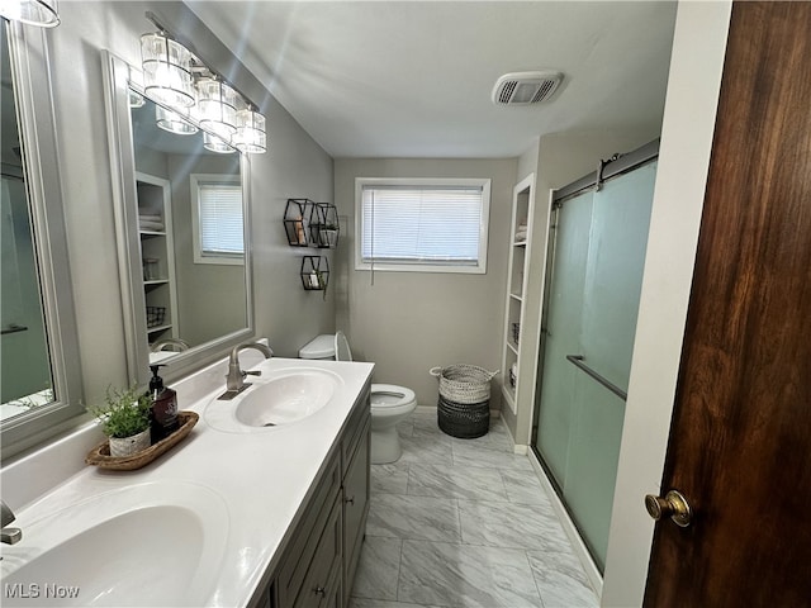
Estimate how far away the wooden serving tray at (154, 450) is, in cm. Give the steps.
Edges: (86, 463), (199, 416)
Real size: about 28.9 cm
Apparent size = sqrt((199 - 86)^2 + (463 - 416)^2) = 122 px
Focal length: about 320 px
Distance = focal length * real size / apparent size = 320 * 28.9 / 122 = 75.8 cm
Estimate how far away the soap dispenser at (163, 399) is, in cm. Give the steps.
Edges: (158, 364), (163, 438)
Real size: about 20.4 cm
Apparent size = sqrt((163 - 158)^2 + (438 - 364)^2) = 74 px
Distance = focal length * real size / apparent size = 320 * 20.4 / 74 = 88.2 cm
